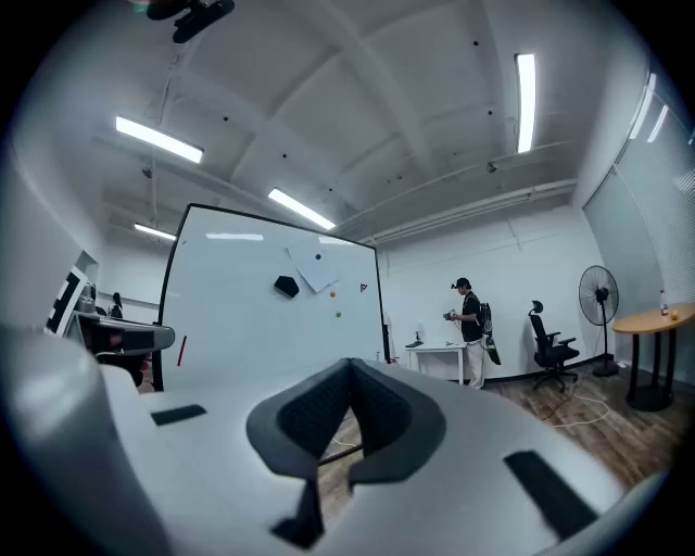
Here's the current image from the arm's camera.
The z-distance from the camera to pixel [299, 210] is 2.42 m.
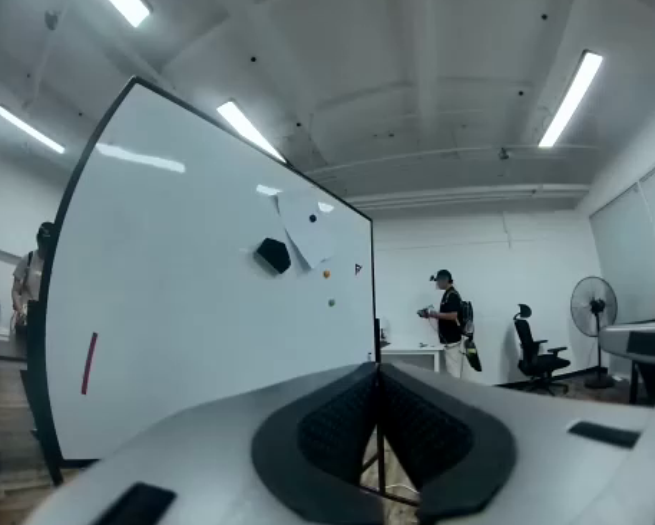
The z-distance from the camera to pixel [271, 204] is 0.74 m.
